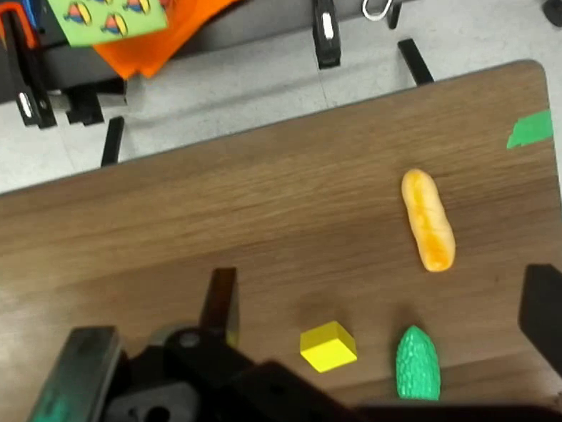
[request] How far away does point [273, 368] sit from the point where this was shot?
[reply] Approximately 9.7 cm.
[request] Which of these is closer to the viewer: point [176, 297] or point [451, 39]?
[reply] Point [176, 297].
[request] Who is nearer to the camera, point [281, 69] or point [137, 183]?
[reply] Point [137, 183].
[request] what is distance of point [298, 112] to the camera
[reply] Approximately 117.7 cm.
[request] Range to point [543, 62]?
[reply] Approximately 117.7 cm.
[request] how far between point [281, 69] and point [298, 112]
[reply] Approximately 9.9 cm.
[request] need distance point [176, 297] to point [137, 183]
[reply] Approximately 12.1 cm.
